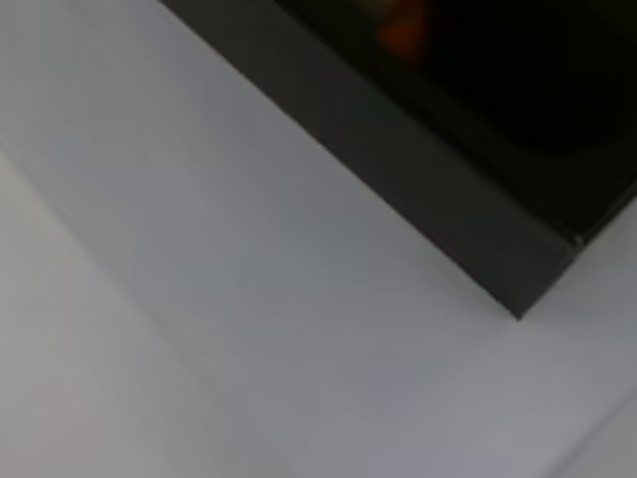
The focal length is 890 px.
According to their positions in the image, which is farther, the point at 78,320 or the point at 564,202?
the point at 78,320

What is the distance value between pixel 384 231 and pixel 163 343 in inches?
2.74

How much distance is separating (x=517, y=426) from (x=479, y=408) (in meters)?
0.01

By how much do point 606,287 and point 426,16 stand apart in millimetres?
91

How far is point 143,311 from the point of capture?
0.25 m

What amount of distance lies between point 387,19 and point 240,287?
93 millimetres

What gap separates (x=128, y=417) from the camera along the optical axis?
0.815ft

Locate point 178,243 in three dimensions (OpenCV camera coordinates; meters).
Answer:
(-0.040, 0.001, 0.255)

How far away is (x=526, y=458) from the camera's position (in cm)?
23.2

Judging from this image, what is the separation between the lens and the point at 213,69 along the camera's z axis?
10.60 inches

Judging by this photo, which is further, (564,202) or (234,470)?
(234,470)

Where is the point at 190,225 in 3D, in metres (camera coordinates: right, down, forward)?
(-0.037, -0.004, 0.257)

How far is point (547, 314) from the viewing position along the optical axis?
9.39 inches

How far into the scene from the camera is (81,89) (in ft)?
0.89

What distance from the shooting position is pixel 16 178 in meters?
0.27

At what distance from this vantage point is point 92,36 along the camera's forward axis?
0.901 feet

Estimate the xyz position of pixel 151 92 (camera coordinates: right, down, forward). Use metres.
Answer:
(-0.050, -0.044, 0.268)

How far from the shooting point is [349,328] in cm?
24.4

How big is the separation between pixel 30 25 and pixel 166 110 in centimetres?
5.2

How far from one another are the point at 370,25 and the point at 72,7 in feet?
0.42

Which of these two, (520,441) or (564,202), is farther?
(520,441)
